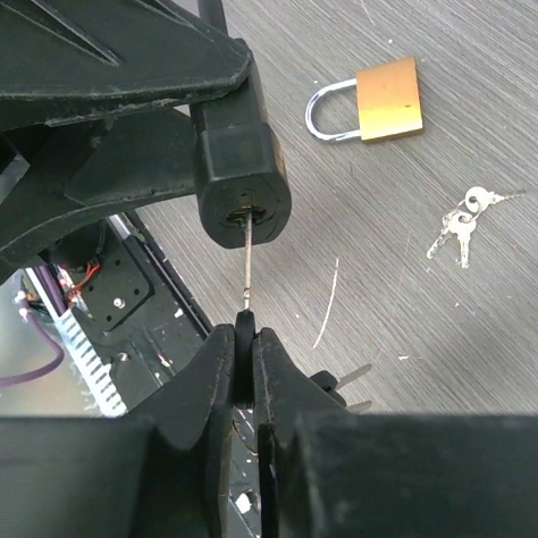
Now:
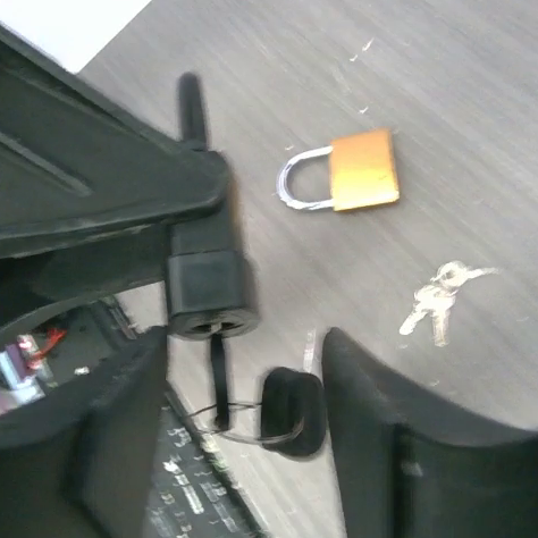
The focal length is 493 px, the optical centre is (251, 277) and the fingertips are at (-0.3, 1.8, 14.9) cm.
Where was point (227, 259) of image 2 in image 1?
[256, 129]
